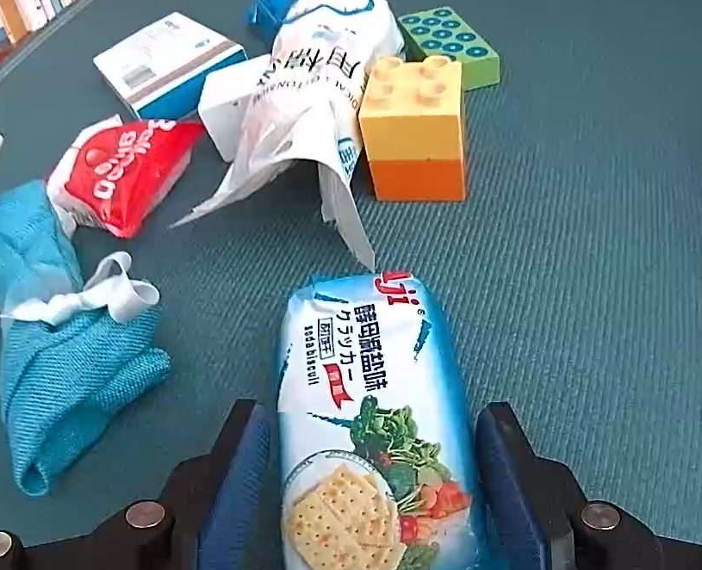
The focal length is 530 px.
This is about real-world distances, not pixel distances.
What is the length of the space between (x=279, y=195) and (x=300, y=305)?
3.03 inches

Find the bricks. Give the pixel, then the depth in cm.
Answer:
(420,122), 15.6 cm

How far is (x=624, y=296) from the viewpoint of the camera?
14.5 cm

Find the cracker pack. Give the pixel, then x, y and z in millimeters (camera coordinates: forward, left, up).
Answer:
[377,449], at (106, -5, -34)

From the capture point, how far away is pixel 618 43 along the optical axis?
0.226 metres

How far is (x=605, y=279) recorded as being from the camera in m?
0.150

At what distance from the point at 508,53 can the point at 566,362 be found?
0.167 metres

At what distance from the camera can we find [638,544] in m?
0.066

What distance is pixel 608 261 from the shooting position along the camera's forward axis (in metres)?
0.154

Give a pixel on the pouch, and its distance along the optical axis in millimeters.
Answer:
[67, 346], 128 millimeters

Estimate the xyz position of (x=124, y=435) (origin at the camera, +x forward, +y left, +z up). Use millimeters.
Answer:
(149, 70, -46)

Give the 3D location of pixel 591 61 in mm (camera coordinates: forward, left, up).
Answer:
(220, -115, 107)

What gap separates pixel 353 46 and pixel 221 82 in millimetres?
62

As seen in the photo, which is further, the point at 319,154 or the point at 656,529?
the point at 319,154

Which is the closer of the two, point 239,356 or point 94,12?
point 239,356

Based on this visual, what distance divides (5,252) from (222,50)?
151 millimetres

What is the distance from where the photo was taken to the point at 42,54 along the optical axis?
37.8 cm

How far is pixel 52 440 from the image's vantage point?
129 millimetres

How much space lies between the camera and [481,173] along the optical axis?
0.612ft

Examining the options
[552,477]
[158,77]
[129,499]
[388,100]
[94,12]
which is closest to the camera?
[552,477]
